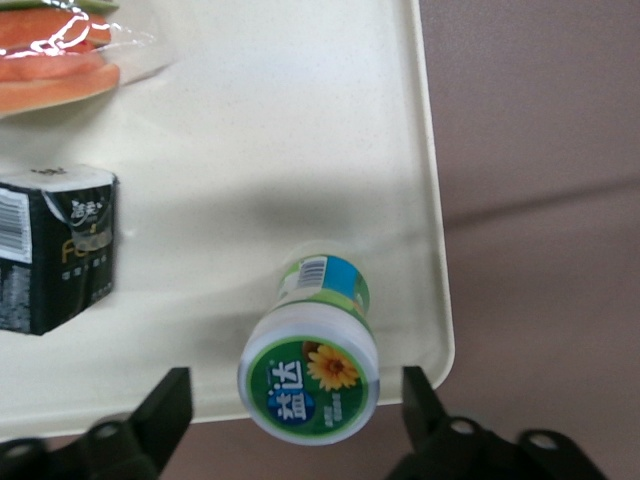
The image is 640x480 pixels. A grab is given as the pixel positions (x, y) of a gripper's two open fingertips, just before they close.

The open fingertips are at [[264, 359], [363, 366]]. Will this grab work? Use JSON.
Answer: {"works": false, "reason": "too_narrow"}

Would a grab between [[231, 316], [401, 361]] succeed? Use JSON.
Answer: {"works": true}

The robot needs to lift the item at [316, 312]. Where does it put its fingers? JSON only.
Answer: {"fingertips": [[230, 330], [401, 358]]}

